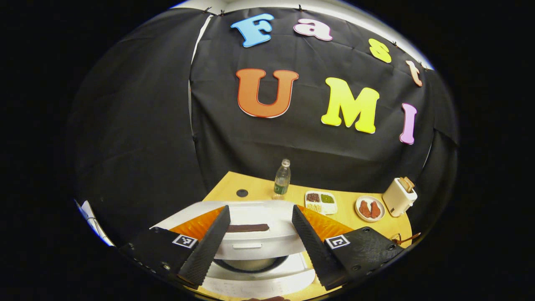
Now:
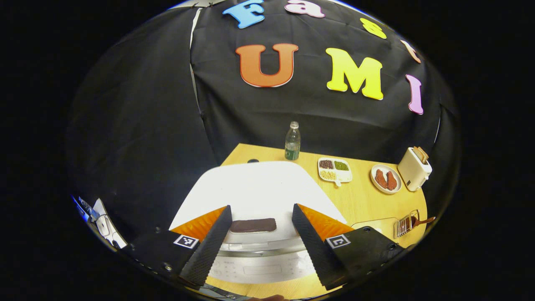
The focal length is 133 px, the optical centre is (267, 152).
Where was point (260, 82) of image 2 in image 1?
[256, 112]
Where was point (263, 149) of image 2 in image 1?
[252, 180]
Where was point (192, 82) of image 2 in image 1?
[188, 101]
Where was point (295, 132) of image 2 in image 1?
[286, 169]
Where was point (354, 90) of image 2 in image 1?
[347, 124]
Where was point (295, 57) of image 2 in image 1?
[294, 86]
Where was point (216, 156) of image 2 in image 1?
[205, 181]
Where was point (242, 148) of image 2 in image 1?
[232, 176]
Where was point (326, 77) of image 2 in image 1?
[321, 111]
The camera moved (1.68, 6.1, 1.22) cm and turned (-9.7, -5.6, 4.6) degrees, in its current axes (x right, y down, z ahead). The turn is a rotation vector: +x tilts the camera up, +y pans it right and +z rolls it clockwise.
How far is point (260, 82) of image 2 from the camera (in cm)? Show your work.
Match in image 1: (256, 112)
Lens distortion: too large to triangulate
Depth: about 56.6 cm
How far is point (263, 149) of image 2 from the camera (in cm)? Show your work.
Match in image 1: (252, 180)
Lens distortion: small
With the camera's turn undone = (252, 180) rotated by (9.7, 5.6, -4.6) degrees = (267, 158)
Disparity in y = 158 - 149 = 9 px, too small to triangulate
Depth: about 66.8 cm
